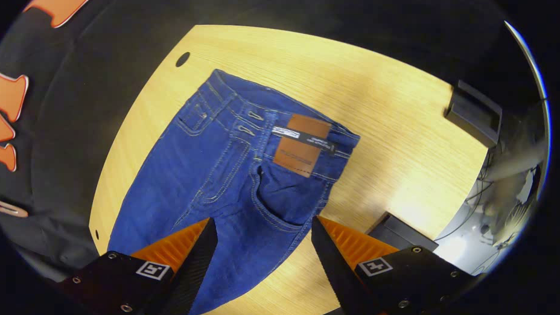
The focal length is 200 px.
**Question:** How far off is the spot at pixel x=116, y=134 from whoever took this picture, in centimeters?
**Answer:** 45.3 cm

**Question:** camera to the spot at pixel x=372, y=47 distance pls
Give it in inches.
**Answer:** 20.3 in

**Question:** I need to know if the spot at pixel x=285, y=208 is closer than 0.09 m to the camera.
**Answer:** nope

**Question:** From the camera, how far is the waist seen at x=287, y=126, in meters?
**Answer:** 0.178 m

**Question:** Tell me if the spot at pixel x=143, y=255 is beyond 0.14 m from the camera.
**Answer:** nope

